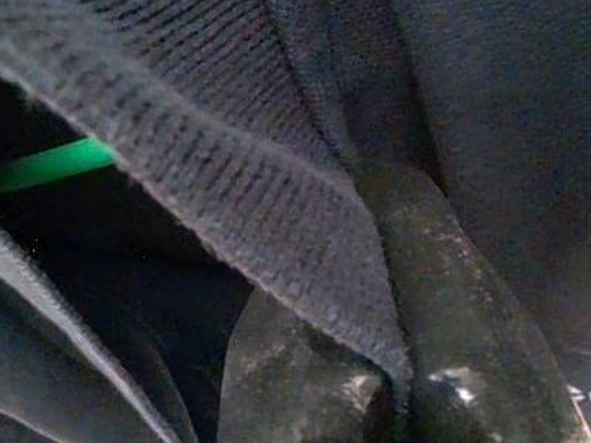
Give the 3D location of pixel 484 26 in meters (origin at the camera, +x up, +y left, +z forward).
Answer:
(0.026, -0.025, 0.077)

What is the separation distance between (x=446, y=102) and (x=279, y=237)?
0.150 feet

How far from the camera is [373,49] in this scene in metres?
0.089

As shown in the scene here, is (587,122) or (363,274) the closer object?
(363,274)

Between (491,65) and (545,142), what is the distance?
1.8 centimetres

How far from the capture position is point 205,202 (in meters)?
0.053

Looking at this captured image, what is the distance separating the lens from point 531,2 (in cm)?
7.4

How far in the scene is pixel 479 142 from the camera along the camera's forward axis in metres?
0.093

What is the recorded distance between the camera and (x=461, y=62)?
82 millimetres

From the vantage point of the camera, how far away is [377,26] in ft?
0.283

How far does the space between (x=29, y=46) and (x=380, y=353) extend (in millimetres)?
52

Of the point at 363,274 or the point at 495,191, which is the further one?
the point at 495,191

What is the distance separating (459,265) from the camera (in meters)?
0.061

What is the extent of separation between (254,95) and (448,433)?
0.136ft

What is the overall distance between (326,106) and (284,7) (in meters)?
0.013

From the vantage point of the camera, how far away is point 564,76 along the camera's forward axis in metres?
0.082

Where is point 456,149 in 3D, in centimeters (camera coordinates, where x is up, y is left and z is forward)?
(1.2, -2.7, 9.5)

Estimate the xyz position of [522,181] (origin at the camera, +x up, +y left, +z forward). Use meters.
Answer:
(0.007, -0.039, 0.098)

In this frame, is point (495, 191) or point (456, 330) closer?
point (456, 330)

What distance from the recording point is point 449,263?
6.1 cm
